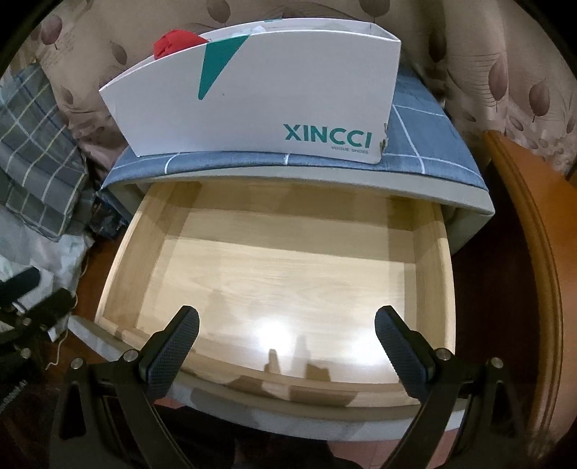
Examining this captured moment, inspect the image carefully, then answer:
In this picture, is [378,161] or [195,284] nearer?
[378,161]

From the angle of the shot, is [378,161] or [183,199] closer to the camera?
[378,161]

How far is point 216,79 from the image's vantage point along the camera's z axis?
132 millimetres

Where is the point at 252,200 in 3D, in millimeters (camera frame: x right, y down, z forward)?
(-56, -72, 354)

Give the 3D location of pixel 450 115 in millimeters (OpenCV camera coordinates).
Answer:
(305, -239, 275)

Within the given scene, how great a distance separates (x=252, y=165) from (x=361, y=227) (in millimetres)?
192

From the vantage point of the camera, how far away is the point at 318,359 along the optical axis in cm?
23.6

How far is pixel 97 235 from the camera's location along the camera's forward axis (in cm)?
74.8

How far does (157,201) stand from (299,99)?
27.4 centimetres

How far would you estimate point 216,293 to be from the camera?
0.935ft

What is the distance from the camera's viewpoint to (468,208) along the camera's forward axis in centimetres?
16.0

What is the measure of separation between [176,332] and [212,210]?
298mm

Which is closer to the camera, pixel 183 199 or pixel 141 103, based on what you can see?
pixel 141 103

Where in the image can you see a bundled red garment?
(173, 43)

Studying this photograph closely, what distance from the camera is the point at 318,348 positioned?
242mm

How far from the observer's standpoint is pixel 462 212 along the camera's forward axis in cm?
19.4

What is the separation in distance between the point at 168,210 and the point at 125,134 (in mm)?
161

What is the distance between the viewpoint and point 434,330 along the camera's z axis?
0.629 ft

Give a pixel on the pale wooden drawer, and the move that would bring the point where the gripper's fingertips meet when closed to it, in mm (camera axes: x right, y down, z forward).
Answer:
[122, 259], offset (-227, -15, 113)

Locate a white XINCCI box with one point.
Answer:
(271,105)
